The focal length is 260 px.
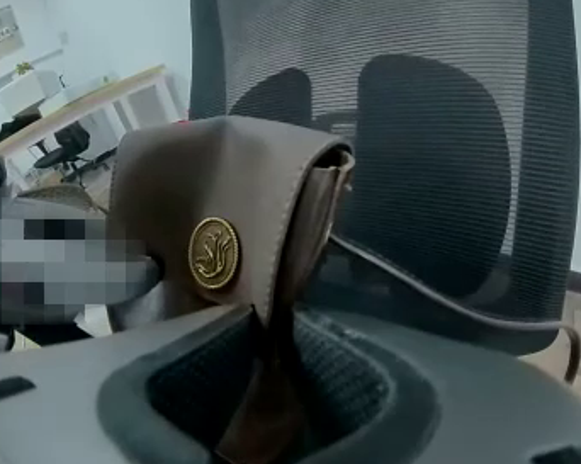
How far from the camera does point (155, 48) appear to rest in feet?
3.088

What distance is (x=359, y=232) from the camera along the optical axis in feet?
0.819

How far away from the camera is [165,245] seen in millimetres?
139

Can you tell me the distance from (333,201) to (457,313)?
0.201 meters

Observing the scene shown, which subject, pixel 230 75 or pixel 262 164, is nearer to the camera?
pixel 262 164

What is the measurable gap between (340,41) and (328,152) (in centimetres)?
20.4

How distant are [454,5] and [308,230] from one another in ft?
0.839

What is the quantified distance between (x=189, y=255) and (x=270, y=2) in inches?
13.38

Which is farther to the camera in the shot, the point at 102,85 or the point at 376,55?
the point at 102,85

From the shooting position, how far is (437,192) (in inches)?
7.88

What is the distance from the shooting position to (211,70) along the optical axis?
1.032 ft

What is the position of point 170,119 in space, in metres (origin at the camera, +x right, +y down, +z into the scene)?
(-0.608, -0.552, 1.128)

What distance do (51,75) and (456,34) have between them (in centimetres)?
181.6

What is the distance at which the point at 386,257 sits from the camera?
0.791 ft

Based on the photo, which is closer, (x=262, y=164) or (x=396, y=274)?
(x=262, y=164)

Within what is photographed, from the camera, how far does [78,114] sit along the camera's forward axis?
2.530ft

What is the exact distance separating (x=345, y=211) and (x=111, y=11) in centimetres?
177.7

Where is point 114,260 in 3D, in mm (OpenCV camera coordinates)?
(-91, 18, 119)

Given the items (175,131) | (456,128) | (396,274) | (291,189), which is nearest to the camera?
(291,189)

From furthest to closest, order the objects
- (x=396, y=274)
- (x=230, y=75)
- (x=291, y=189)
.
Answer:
(x=230, y=75) > (x=396, y=274) > (x=291, y=189)

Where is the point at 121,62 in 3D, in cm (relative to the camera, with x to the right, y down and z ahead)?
(-107.9, -103.9, 119.6)

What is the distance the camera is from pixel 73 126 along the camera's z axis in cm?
195.4

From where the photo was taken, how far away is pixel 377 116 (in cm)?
21.3
